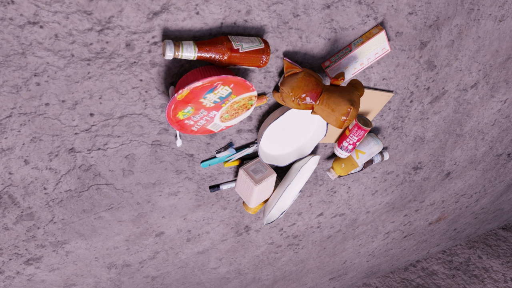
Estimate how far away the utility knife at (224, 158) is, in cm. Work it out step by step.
Edges: (200, 165), (254, 148)
True size across the line of sight ~ 15.4 cm
Apparent size = sqrt((254 - 200)**2 + (165 - 148)**2) = 57 px
Focal length ~ 370 px
Depth = focal length * true size / apparent size = 370 * 15.4 / 57 = 100.0 cm
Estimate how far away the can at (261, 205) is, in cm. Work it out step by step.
Edges: (243, 207), (281, 180)
True size across the line of sight ~ 14.8 cm
Apparent size = sqrt((281 - 243)**2 + (207 - 180)**2) = 47 px
Depth = focal length * true size / apparent size = 370 * 14.8 / 47 = 116.5 cm
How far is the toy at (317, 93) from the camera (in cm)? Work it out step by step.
Edges: (279, 82), (359, 108)
True size across the line of sight ~ 19.2 cm
Apparent size = sqrt((359 - 279)**2 + (108 - 82)**2) = 84 px
Depth = focal length * true size / apparent size = 370 * 19.2 / 84 = 84.6 cm
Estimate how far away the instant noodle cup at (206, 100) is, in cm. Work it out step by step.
Edges: (167, 102), (256, 102)
True size across the line of sight ~ 18.5 cm
Apparent size = 256 - 167 = 89 px
Depth = focal length * true size / apparent size = 370 * 18.5 / 89 = 76.9 cm
